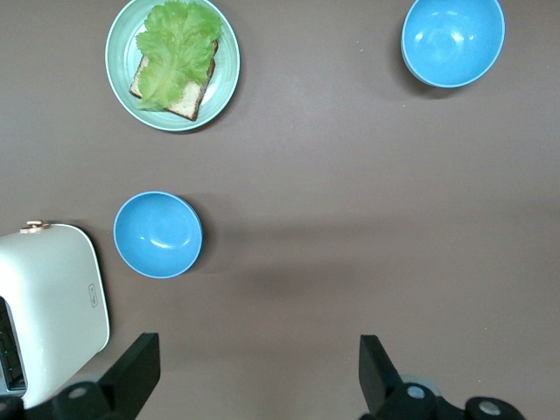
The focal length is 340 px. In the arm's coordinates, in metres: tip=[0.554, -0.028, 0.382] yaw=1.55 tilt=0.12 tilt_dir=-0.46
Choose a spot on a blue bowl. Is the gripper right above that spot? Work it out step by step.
Blue bowl: at (158, 229)
Going straight down, the gripper lands at: (288, 206)
Gap right in the image: about -0.209 m
Gap up in the image: about -0.034 m
Image right, in the arm's axes = (cos(yaw), sin(yaw)) = (cos(1.55), sin(1.55)) = (0.021, 1.000)
Image up, in the arm's axes = (-sin(yaw), cos(yaw)) = (-1.000, 0.021)
Move = gap right * image right + gap up * image up = -0.209 * (0.021, 1.000) + (-0.034) * (-1.000, 0.021) = (0.030, -0.210) m
Goal = tip + move = (0.554, -0.028) + (0.030, -0.210) = (0.584, -0.238) m
Distance to move = sqrt(0.030^2 + (-0.210)^2) = 0.212 m
Lined up (within 0.02 m)? 0.212 >= 0.02, so no
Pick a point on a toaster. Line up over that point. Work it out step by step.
Toaster: at (53, 305)
Going straight down, the gripper lands at: (288, 206)
Gap right in the image: about -0.312 m
Gap up in the image: about -0.111 m
Image right, in the arm's axes = (cos(yaw), sin(yaw)) = (cos(1.55), sin(1.55)) = (0.021, 1.000)
Image up, in the arm's axes = (-sin(yaw), cos(yaw)) = (-1.000, 0.021)
Move = gap right * image right + gap up * image up = -0.312 * (0.021, 1.000) + (-0.111) * (-1.000, 0.021) = (0.104, -0.314) m
Goal = tip + move = (0.554, -0.028) + (0.104, -0.314) = (0.658, -0.342) m
Distance to move = sqrt(0.104^2 + (-0.314)^2) = 0.331 m
Lined up before moving (within 0.02 m)? 0.331 >= 0.02, so no
